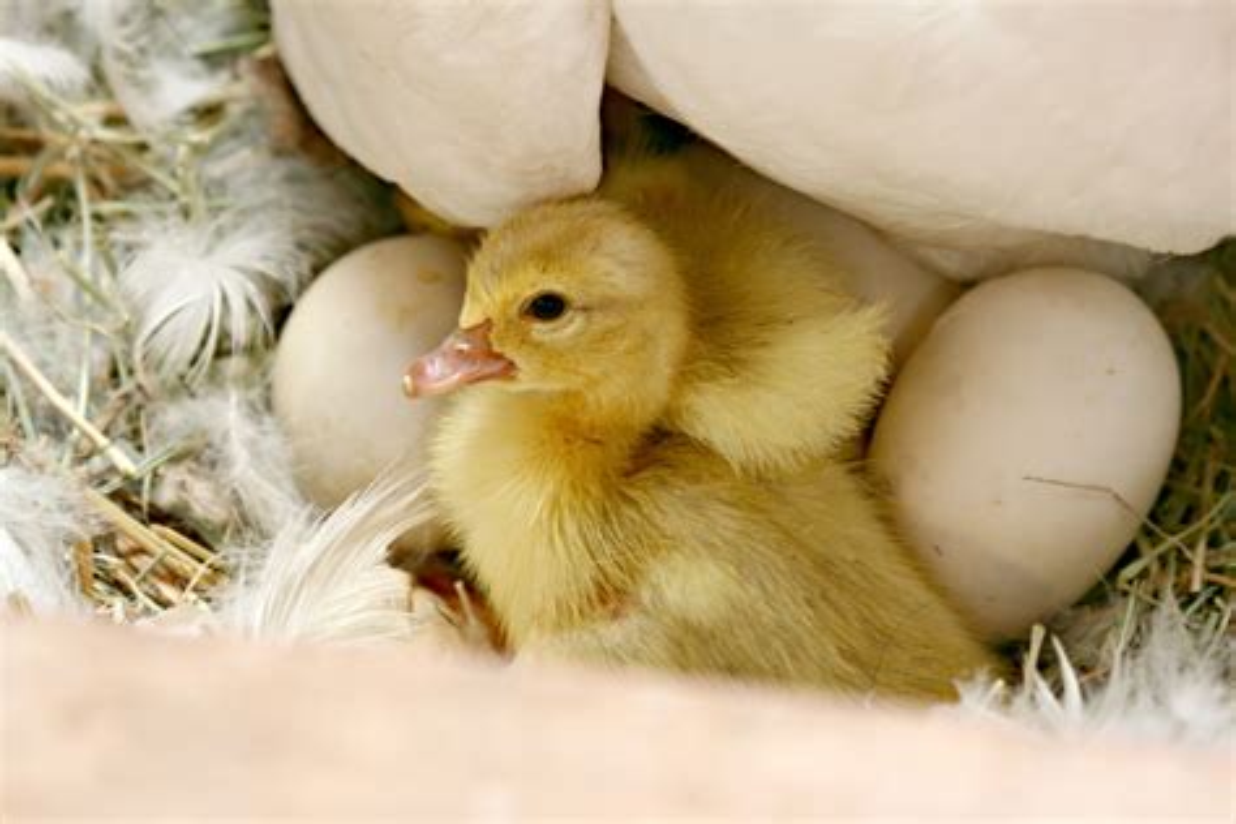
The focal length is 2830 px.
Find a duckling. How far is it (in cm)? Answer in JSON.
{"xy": [676, 449], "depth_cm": 50.3}
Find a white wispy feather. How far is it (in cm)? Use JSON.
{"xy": [235, 259], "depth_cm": 57.2}
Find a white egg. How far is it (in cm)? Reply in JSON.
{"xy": [1031, 439], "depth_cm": 50.3}
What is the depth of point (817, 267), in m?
0.521
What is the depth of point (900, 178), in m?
0.474
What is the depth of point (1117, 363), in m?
0.504
